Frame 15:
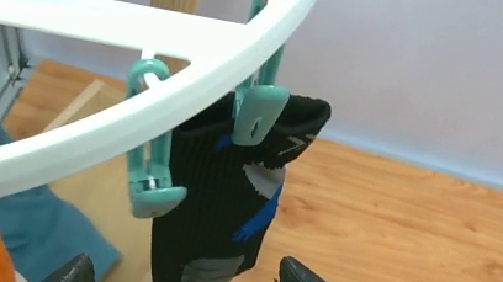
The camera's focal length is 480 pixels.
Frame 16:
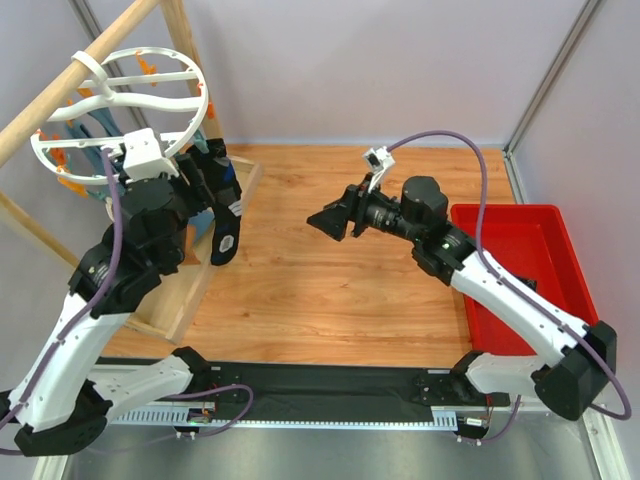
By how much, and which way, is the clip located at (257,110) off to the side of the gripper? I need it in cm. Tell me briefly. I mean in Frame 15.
2.6 cm right.

